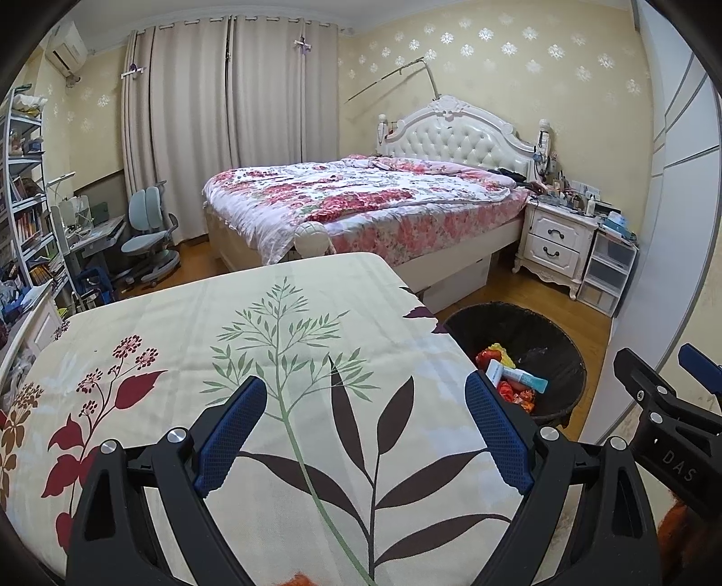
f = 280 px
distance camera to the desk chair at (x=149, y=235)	185 centimetres
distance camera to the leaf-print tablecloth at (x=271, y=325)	35 centimetres
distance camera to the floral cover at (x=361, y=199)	91 centimetres
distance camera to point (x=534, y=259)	167 centimetres
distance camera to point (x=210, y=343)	31 centimetres
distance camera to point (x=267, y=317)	36 centimetres
